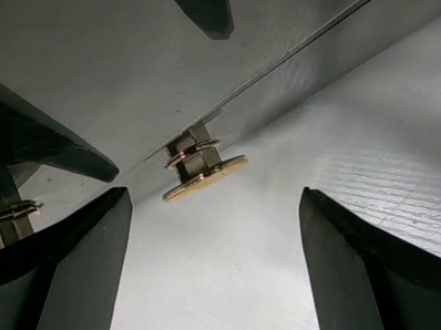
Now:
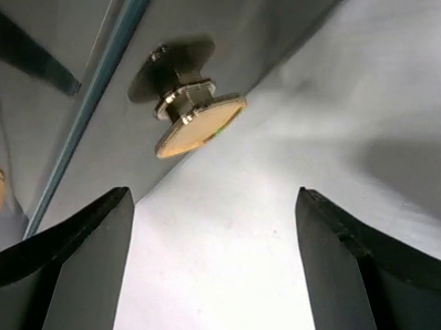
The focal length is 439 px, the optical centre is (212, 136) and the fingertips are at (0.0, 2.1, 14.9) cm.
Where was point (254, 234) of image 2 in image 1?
[221, 266]
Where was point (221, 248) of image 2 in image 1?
[186, 279]
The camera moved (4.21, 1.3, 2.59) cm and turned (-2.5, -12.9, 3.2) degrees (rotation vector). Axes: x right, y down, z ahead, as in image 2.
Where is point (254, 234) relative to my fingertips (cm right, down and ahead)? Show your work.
In image 1: (221, 266)
Lens distortion: small
Without the rotation = (221, 266) rotated by (2.5, 12.9, -3.2) degrees = (328, 246)
Disparity in x = 328 - 254 = 74 px
Pixels from centre = 328 - 212 = 116 px
Depth = (focal length × move right - pixels from centre × move ahead) / disparity = (439 × 4.21 - 116 × 2.59) / 74 = (1848.19 - 300.44) / 74 = 1547.75 / 74 = 20.9 cm
Right of the camera = (x - centre x) × depth / focal length = (254 - 212) × 20.9 / 439 = 2.0 cm
Down from the camera = (y - centre y) × depth / focal length = (234 - 136) × 20.9 / 439 = 4.7 cm
From the fingertips = (right, down, depth) - fingertips = (2.0, 4.7, 20.9) - (0.0, 2.1, 14.9) = (2.0, 2.6, 6.0) cm
Is that point where the fingertips would close? no
